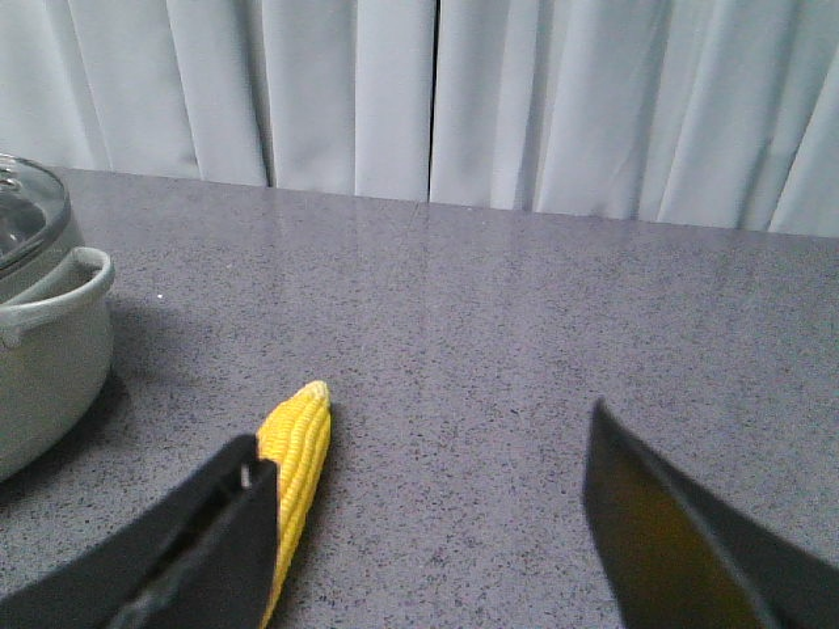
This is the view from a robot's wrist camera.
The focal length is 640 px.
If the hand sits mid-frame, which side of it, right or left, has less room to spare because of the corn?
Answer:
Left
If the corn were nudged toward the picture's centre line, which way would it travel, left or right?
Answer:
Right
